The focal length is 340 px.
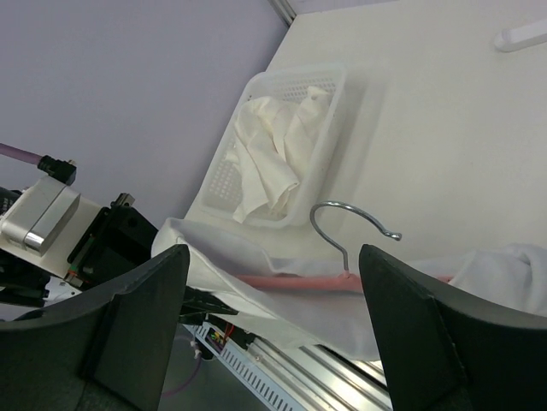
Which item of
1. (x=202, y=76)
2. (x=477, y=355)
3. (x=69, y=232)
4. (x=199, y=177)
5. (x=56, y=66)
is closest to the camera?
(x=477, y=355)

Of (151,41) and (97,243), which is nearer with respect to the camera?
(97,243)

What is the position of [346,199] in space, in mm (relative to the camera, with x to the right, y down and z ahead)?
(131, -17, 630)

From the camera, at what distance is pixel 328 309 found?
0.718ft

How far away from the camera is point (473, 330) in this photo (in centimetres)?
6.4

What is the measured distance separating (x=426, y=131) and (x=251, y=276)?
0.493 meters

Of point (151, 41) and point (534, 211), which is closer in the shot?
point (534, 211)

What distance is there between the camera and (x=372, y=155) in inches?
25.03

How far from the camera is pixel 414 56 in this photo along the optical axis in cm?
67.0

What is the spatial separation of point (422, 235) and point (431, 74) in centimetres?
32.0

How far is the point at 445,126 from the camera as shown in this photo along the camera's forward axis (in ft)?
1.883

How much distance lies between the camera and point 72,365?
0.065 meters

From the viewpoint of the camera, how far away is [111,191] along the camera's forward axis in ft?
2.506

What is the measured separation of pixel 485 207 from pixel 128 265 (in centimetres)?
48.4

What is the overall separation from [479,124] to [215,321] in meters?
0.607

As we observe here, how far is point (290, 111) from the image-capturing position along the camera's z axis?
642 millimetres

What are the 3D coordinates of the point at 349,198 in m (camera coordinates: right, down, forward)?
(0.137, -0.021, 0.627)
